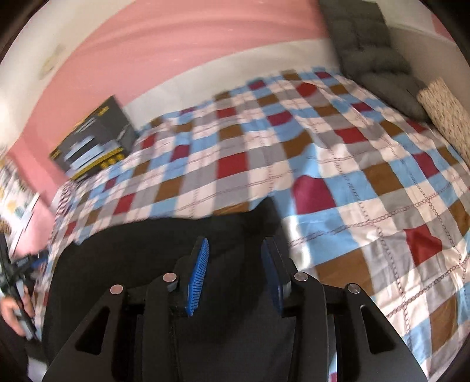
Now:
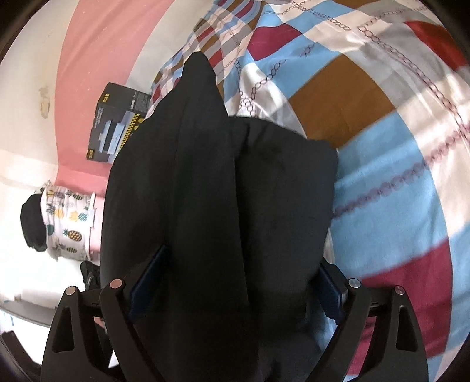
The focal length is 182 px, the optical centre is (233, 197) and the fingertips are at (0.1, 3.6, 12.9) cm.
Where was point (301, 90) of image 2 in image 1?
[325, 263]
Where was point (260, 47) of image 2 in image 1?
[302, 199]
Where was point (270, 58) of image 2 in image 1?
[308, 219]
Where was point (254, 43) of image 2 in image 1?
[298, 192]
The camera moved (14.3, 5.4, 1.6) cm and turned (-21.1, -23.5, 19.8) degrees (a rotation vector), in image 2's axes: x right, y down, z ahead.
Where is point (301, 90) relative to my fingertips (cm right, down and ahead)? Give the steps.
Match in image 1: (325, 263)
Lens distortion: too large to triangulate
Depth ≈ 12.7 cm
Right of the camera ≈ 5.8 cm
Down from the camera ≈ -9.1 cm
Offset = (right, down, depth) - fingertips = (5.8, -9.1, 12.7) - (0.1, 3.6, 12.9) = (5.7, -12.7, -0.2) cm
Would closing now pinch that exact spot? no
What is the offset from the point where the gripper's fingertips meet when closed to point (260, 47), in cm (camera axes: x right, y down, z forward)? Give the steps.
Match in image 1: (302, 199)
Lens distortion: noticeable, but triangulation still works here
With the camera's turn undone = (302, 199) rotated by (21.1, 23.5, -19.8) degrees = (405, 66)
Shift in x = 405 - 260 = 145 px
Pixels from centre = 405 - 233 = 172 px
Depth = (focal length · move right - pixels from centre · move ahead) / shift = (182 · 14.3 - 172 · 1.6) / 145 = (2602.6 - 275.2) / 145 = 2327.4 / 145 = 16.1 cm
Right of the camera ≈ 3.3 cm
Down from the camera ≈ -18.1 cm
Offset = (right, down, depth) - fingertips = (3.3, -18.1, 16.1) - (0.1, 3.6, 12.9) = (3.2, -21.7, 3.2) cm
Would closing now pinch that exact spot? no
